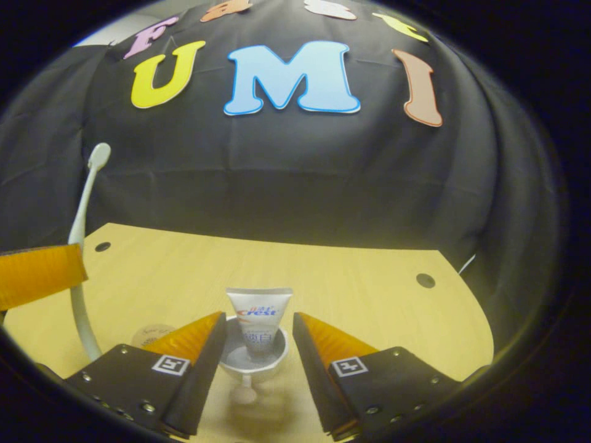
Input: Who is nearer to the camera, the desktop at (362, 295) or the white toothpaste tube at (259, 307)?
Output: Closer: the white toothpaste tube
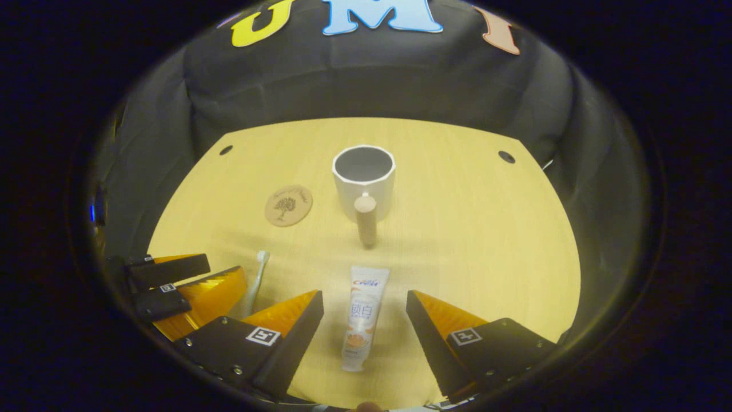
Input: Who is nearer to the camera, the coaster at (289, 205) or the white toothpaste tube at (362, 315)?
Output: Closer: the white toothpaste tube
